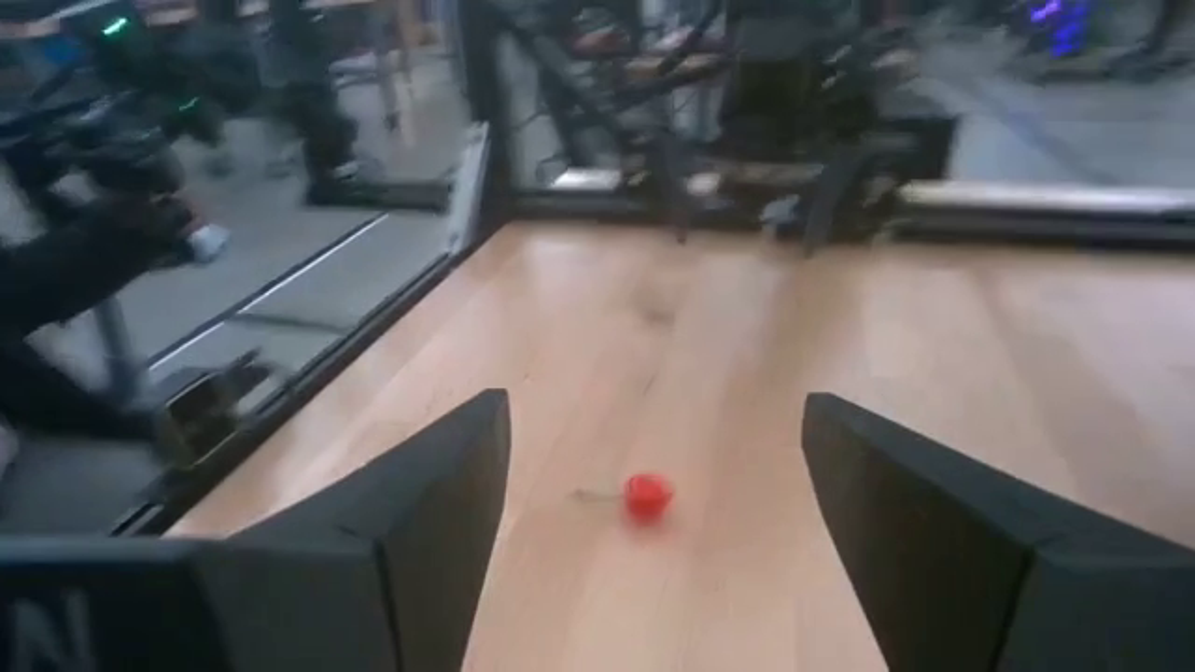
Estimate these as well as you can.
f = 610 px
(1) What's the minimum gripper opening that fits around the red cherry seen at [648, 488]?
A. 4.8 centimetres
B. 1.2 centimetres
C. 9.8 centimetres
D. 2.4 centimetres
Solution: D
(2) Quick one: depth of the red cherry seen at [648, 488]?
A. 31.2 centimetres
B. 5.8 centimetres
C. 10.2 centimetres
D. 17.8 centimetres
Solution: A
